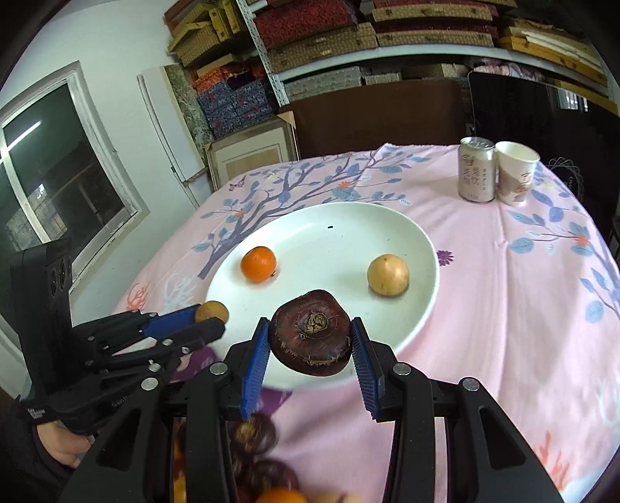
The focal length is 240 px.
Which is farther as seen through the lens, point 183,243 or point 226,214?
point 226,214

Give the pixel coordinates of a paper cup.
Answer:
(515, 172)

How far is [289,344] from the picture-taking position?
4.06 inches

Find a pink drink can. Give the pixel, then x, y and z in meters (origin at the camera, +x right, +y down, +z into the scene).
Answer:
(477, 170), at (0.233, -0.131, 0.257)

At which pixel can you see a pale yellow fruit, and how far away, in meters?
(388, 275), 0.209 meters

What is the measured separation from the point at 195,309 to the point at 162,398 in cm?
13.4

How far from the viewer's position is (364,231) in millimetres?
303

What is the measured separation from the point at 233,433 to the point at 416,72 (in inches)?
51.74

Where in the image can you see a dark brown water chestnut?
(311, 333)

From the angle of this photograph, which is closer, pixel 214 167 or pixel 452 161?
pixel 452 161

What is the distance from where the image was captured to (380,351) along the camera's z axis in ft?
0.286

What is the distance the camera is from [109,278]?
92.2 centimetres

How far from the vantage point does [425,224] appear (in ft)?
0.955

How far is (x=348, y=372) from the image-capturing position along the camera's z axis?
154mm

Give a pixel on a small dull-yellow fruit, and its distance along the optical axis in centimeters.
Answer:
[211, 310], 17.4 centimeters

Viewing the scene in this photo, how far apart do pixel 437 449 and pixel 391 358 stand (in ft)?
0.397

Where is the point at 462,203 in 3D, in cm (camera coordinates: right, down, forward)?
(22.7, -9.1, 29.9)

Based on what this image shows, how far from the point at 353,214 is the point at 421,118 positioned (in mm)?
864

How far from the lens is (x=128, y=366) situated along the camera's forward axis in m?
0.097

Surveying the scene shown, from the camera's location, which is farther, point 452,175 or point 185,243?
point 185,243

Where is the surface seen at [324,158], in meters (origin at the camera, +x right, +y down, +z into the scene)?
(0.033, -0.265, 0.560)

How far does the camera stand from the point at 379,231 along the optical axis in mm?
288

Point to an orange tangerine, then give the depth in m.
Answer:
(259, 263), 0.272 m
